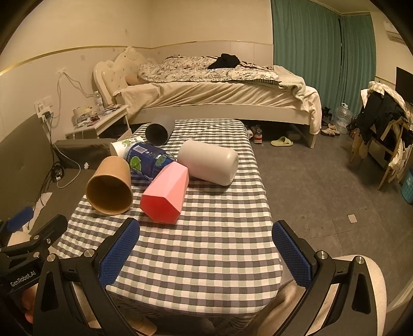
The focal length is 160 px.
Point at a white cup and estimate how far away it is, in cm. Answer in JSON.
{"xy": [208, 161], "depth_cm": 27.0}
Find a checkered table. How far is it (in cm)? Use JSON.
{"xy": [206, 253], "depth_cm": 19.7}
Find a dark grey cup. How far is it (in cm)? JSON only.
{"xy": [158, 130], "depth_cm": 42.9}
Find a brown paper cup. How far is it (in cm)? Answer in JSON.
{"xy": [111, 188], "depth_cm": 28.4}
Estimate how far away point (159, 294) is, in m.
0.150
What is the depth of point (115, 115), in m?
1.007
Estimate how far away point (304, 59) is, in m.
1.903
